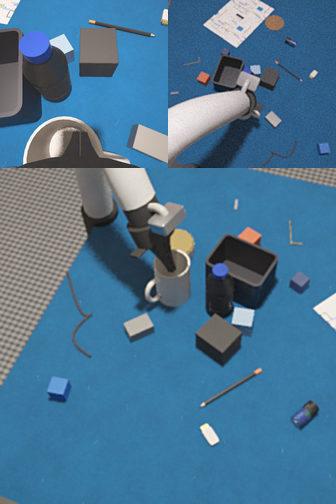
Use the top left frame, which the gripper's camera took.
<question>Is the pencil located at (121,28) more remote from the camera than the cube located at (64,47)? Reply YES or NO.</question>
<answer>YES</answer>
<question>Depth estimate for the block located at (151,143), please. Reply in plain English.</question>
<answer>0.201 m from the camera.</answer>
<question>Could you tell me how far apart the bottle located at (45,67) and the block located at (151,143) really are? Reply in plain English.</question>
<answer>Approximately 0.182 m.</answer>
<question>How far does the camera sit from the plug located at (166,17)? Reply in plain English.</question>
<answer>Its depth is about 0.310 m.</answer>
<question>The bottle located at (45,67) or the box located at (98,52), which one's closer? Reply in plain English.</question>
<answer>The bottle is the nearer one.</answer>
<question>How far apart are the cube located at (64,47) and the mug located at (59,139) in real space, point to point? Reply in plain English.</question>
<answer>Around 0.159 m, point to point.</answer>
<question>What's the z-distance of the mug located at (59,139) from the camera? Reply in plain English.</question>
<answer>About 0.221 m.</answer>
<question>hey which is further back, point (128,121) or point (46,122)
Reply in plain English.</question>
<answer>Point (128,121), I'd say.</answer>
